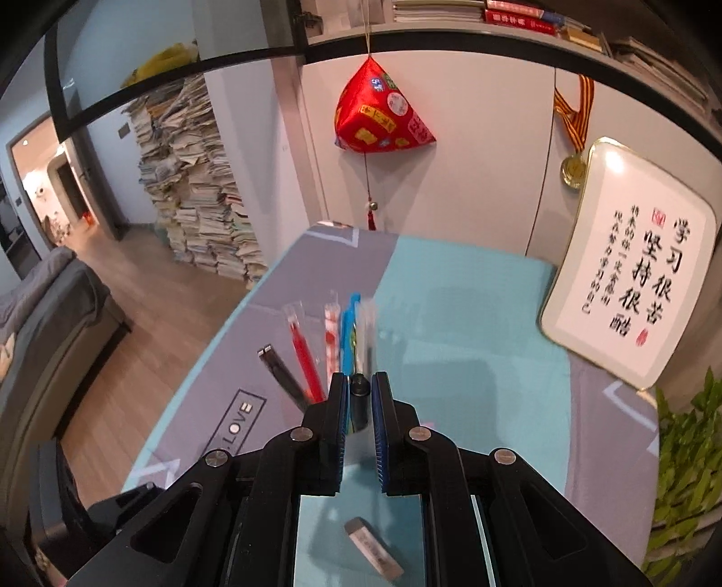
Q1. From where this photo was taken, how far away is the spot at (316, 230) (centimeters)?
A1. 47.9 cm

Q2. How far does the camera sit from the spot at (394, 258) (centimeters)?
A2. 39.7 cm

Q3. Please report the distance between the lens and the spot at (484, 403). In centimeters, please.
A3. 24.0 cm

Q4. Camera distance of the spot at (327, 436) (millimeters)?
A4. 79 mm

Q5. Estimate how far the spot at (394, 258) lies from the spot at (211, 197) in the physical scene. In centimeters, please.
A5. 89.2 cm

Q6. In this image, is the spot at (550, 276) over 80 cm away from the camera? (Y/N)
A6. N

